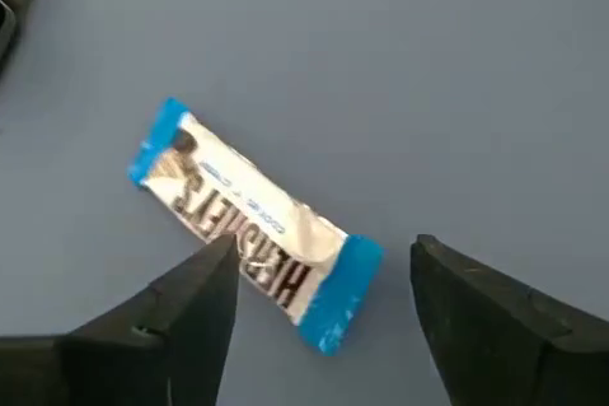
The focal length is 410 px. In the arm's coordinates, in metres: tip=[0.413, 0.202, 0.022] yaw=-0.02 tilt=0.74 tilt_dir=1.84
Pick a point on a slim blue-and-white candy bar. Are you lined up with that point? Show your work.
Slim blue-and-white candy bar: pixel (249, 224)
Going straight down, the gripper lands at: (331, 252)
Error right in the image ≈ -0.023 m
Error up in the image ≈ 0.009 m
Image right, in the arm's axes = (cos(yaw), sin(yaw)) = (cos(-0.02), sin(-0.02)) = (1.000, -0.020)
Image up, in the arm's axes = (-sin(yaw), cos(yaw)) = (0.020, 1.000)
Move = error right × image right + error up × image up = -0.023 × (1.000, -0.020) + 0.009 × (0.020, 1.000) = (-0.023, 0.009) m
Target = tip + move = (0.413, 0.202) + (-0.023, 0.009) = (0.390, 0.211) m
Distance to move = √((-0.023)² + 0.009²) = 0.025 m
Lined up (within 0.02 m)? 0.025 ≥ 0.02, so no
